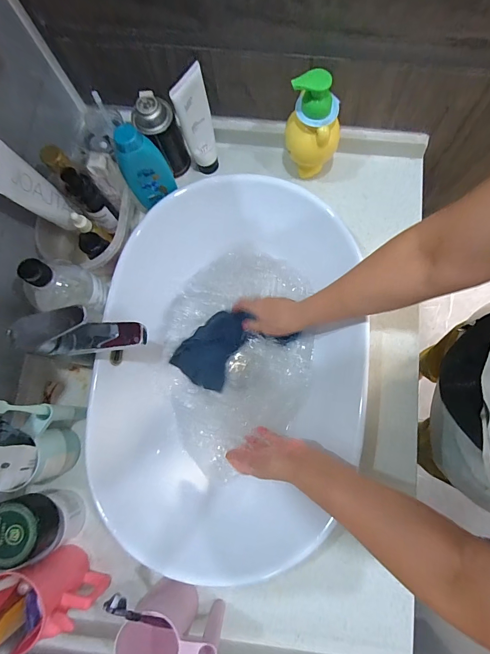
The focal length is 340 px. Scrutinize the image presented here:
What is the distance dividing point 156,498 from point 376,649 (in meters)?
0.368

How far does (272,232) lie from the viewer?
1.926 ft

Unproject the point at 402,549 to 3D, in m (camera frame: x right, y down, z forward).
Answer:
(0.154, 0.216, 0.304)

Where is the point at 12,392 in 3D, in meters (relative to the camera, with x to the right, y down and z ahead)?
(-0.325, 0.095, 0.501)

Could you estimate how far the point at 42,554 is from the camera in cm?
44.3

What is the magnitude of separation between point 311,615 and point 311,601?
18 mm

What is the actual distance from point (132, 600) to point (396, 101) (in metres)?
0.822

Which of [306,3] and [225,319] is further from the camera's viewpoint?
[225,319]

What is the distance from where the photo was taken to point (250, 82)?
1.743 ft

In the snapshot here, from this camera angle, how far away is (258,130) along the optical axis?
60.1 centimetres

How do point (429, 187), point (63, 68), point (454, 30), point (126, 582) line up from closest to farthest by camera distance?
1. point (454, 30)
2. point (126, 582)
3. point (63, 68)
4. point (429, 187)

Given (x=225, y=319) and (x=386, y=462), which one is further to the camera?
(x=225, y=319)

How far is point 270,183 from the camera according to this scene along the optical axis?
1.777 ft

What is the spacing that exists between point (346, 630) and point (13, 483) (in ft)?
1.568

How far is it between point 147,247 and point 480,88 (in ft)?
1.751

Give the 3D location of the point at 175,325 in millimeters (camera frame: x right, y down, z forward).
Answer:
(-114, 1, 591)

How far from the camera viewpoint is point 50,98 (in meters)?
0.561

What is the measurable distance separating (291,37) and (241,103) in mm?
129

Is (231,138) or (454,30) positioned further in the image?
(231,138)

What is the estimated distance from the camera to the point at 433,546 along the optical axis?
28.8 centimetres

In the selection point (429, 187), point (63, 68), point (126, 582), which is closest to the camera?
point (126, 582)

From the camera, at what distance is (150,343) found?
57.3cm

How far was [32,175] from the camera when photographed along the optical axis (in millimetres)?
471
